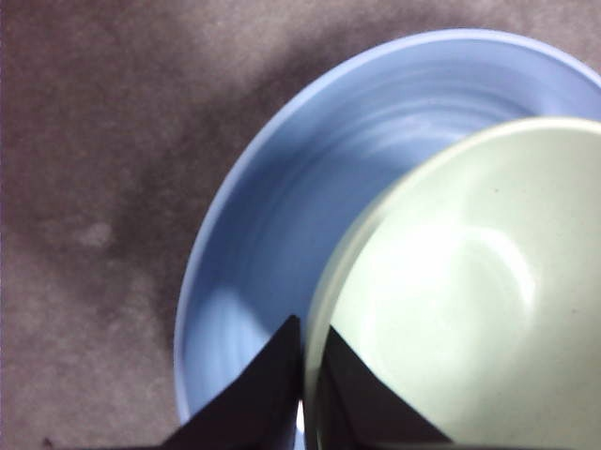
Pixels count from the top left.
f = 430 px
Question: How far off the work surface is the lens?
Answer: The lens's height over the work surface is 149 millimeters.

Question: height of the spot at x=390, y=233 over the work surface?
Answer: Measured up from the work surface, the spot at x=390, y=233 is at 17 millimeters.

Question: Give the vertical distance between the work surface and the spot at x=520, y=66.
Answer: The spot at x=520, y=66 is 19 millimeters above the work surface.

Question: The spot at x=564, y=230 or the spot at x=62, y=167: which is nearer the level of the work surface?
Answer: Of the spot at x=564, y=230 and the spot at x=62, y=167, the spot at x=62, y=167 is lower.

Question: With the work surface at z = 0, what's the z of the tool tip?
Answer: The tool tip's height over the work surface is 34 millimeters.

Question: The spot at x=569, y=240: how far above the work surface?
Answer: Relative to the work surface, the height of the spot at x=569, y=240 is 26 millimeters.

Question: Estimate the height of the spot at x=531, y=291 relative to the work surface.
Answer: Measured up from the work surface, the spot at x=531, y=291 is at 16 millimeters.

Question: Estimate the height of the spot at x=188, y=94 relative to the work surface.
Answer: Measured up from the work surface, the spot at x=188, y=94 is at 0 millimeters.

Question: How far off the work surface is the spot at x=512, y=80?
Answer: Measured up from the work surface, the spot at x=512, y=80 is at 16 millimeters.

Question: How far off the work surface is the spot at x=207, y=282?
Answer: Relative to the work surface, the height of the spot at x=207, y=282 is 19 millimeters.

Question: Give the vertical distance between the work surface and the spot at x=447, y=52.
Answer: Measured up from the work surface, the spot at x=447, y=52 is at 19 millimeters.

